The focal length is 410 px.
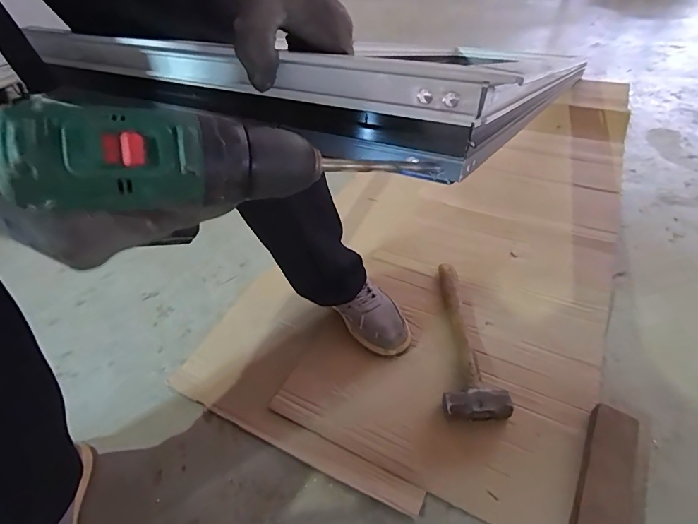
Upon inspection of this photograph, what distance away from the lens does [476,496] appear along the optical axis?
0.59m

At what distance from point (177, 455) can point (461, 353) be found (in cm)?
51.4

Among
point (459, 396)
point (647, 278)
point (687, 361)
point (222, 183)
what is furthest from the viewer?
point (647, 278)

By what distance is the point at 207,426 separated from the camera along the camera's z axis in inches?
27.41

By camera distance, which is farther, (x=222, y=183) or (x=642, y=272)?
(x=642, y=272)

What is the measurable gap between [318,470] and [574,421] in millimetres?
413

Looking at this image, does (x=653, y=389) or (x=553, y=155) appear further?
(x=553, y=155)

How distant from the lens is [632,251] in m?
0.94

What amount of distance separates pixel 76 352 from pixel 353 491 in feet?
1.95

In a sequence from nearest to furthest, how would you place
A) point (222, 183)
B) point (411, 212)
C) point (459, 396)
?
point (222, 183) → point (459, 396) → point (411, 212)

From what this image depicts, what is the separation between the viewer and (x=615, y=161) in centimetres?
121.6

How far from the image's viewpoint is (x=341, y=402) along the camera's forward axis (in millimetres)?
710

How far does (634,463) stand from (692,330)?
366 mm

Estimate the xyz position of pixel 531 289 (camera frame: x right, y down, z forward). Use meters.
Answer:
(0.390, 0.058, 0.881)

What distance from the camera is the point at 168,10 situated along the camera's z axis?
365 mm

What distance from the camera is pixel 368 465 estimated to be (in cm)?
63.0

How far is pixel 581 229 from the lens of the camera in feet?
3.29

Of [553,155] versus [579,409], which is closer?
[579,409]

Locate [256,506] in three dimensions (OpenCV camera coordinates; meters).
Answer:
(-0.137, 0.363, 0.606)

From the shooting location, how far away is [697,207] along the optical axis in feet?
3.41

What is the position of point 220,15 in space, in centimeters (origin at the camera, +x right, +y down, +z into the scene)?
(-12.5, -23.9, 39.6)

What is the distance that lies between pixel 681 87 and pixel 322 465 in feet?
6.24

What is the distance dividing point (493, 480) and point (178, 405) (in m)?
0.54
